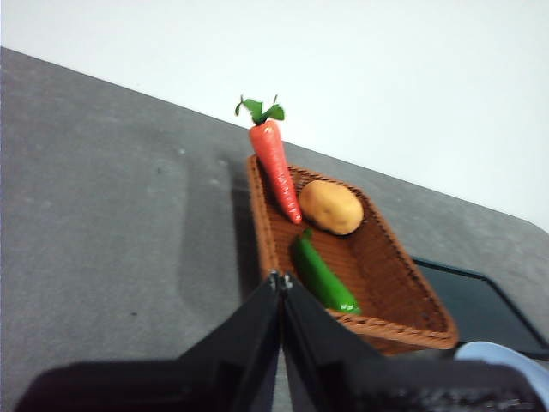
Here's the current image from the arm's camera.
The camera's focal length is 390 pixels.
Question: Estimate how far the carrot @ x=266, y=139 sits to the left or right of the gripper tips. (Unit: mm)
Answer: 19 mm left

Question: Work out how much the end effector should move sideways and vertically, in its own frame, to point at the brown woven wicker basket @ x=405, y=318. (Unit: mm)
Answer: 129 mm right and 178 mm down

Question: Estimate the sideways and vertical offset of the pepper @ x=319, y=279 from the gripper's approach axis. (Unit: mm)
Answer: 38 mm right and 133 mm down

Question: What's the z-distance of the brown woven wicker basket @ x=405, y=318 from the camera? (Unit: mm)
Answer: approx. 405 mm

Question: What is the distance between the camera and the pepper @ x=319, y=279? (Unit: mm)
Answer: approx. 389 mm

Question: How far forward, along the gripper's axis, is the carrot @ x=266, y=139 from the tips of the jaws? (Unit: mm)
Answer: approx. 372 mm

